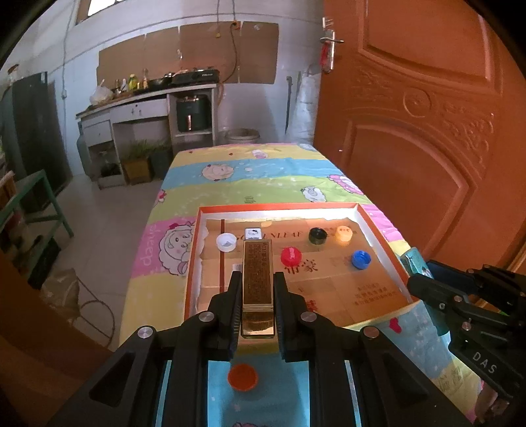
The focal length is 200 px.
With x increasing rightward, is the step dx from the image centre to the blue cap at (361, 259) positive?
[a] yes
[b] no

a

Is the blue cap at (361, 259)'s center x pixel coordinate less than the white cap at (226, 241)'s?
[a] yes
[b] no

b

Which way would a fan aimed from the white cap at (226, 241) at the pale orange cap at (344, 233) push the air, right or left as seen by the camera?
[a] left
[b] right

b

